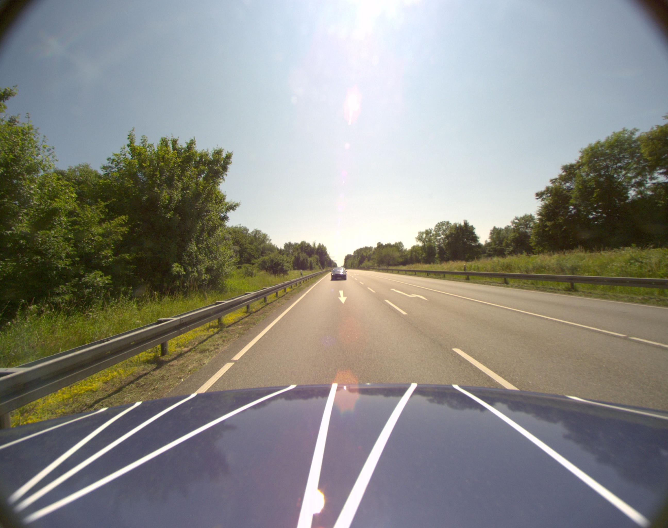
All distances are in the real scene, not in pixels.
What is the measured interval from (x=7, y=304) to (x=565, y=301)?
15.9m

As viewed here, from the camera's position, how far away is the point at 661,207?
16.6 metres

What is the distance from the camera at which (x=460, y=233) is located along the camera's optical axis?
4761 centimetres

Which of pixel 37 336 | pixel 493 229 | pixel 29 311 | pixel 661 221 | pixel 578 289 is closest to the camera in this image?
pixel 37 336

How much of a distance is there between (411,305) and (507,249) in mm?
72843

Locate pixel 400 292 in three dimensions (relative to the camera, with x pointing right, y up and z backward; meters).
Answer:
(3.75, -1.47, -13.50)

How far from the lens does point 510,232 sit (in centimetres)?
6857

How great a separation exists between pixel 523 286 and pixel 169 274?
17472 mm

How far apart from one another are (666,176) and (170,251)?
32.0 meters

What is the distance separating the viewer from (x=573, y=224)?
74.7 ft

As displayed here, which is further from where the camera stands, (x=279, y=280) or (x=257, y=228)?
(x=257, y=228)

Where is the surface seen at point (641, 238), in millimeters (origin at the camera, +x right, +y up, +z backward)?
(23851, 2229, -18301)

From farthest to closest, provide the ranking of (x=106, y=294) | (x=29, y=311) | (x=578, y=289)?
(x=578, y=289) → (x=106, y=294) → (x=29, y=311)

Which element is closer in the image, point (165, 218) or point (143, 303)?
point (143, 303)

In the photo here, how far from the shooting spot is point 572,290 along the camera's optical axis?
33.9ft

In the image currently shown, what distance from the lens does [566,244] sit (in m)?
24.1

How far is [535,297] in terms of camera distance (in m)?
10.1

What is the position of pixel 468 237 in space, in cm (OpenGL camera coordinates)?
(2697, 597, -4753)

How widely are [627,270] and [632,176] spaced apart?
51.2ft

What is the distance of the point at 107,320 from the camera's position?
20.1 ft

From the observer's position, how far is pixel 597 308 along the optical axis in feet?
25.0

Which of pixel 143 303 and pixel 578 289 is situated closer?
pixel 143 303

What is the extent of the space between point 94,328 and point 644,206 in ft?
104
